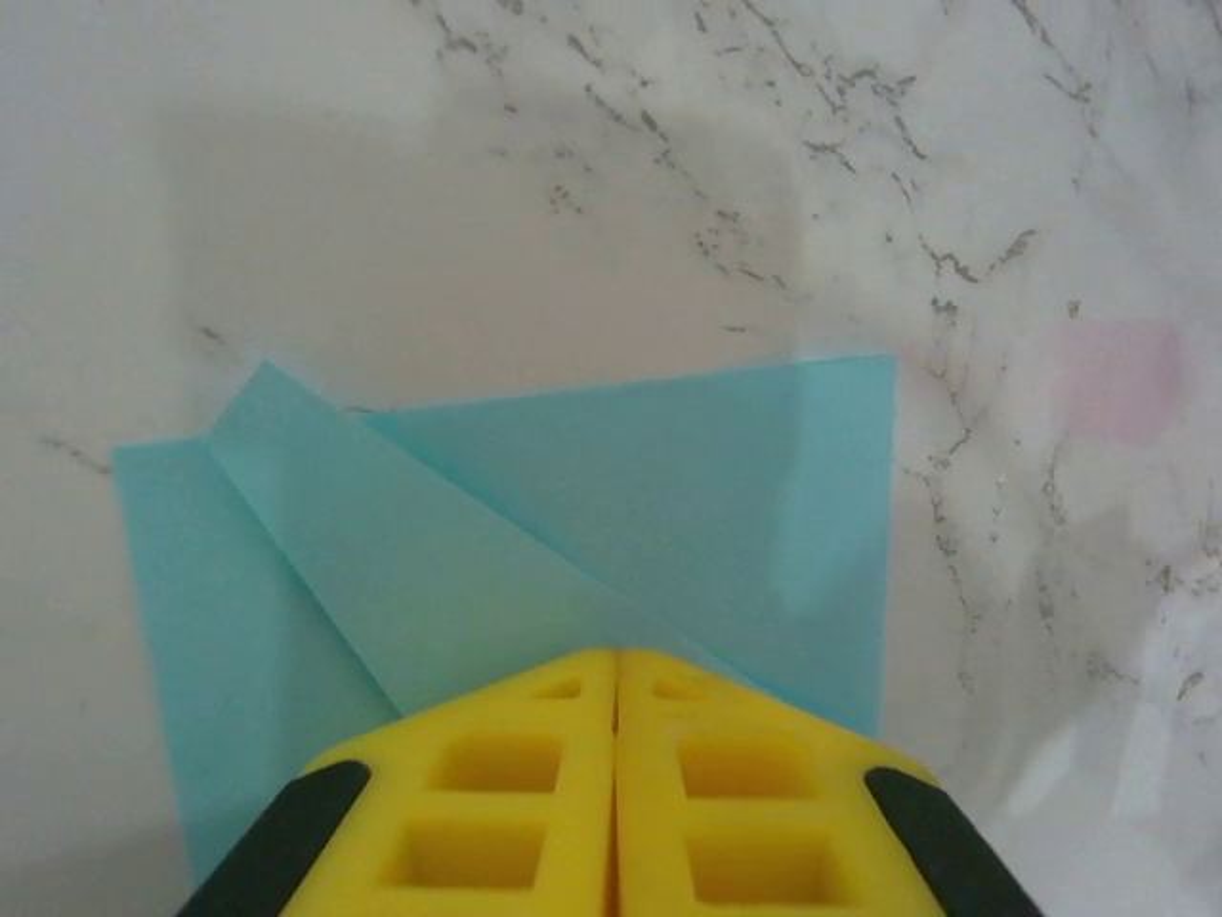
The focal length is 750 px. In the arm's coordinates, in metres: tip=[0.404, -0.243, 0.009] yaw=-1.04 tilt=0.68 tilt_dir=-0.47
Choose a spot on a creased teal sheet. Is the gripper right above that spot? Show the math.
Creased teal sheet: pixel (346, 572)
Going straight down, the gripper lands at: (616, 688)
Offset right in the image ≈ -0.033 m
Offset up in the image ≈ 0.021 m
Image right, in the arm's axes = (cos(yaw), sin(yaw)) = (cos(-1.04), sin(-1.04)) = (0.506, -0.862)
Image up, in the arm's axes = (-sin(yaw), cos(yaw)) = (0.862, 0.506)
Move = offset right · image right + offset up · image up = -0.033 · (0.506, -0.862) + 0.021 · (0.862, 0.506) = (0.001, 0.039) m
Goal = tip + move = (0.404, -0.243) + (0.001, 0.039) = (0.405, -0.204) m
Length of the move = √(0.001² + 0.039²) = 0.039 m
Lined up (within 0.02 m)? 0.039 ≥ 0.02, so no
